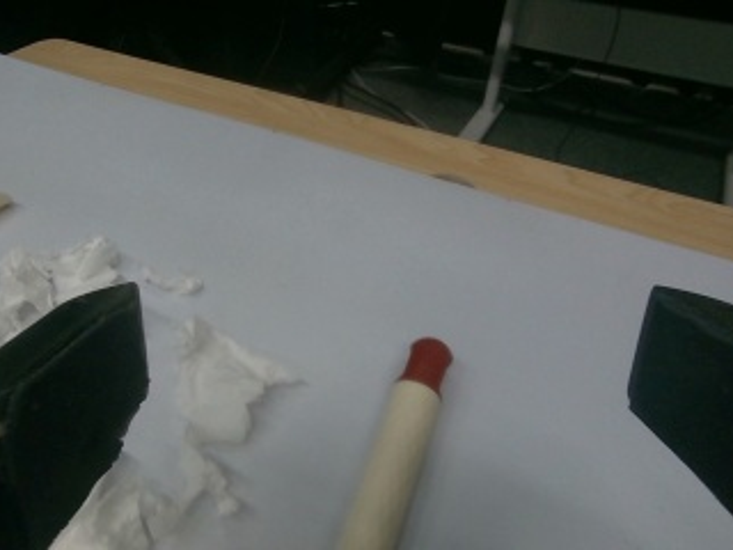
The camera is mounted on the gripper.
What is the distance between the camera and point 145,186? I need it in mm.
It's about 359 mm away.
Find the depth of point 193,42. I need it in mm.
Around 1553 mm.
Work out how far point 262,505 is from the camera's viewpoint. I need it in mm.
The depth is 209 mm.
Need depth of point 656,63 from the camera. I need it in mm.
It's about 1405 mm away.
